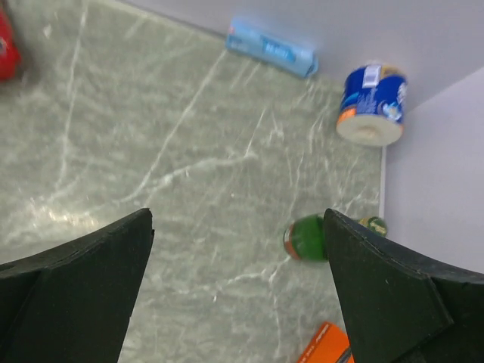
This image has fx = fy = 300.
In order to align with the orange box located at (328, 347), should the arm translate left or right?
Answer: right
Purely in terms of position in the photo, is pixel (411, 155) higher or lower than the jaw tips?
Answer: Higher
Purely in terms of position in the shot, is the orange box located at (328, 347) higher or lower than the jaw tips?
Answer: Lower
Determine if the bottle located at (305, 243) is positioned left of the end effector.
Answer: No
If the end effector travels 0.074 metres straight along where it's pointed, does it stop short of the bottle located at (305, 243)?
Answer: Yes
